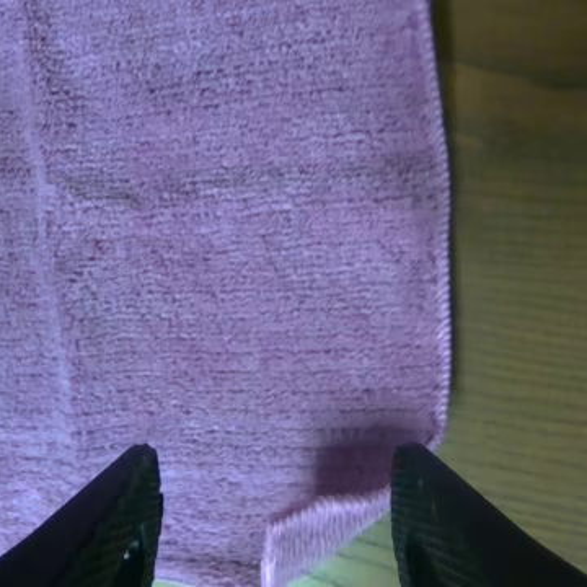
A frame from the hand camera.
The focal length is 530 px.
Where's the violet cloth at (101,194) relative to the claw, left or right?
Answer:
left
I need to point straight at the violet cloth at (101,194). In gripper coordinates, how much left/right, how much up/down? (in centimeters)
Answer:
left 6.4 centimeters, up 2.1 centimeters
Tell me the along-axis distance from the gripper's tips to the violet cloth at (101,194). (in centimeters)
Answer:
12.4 centimeters
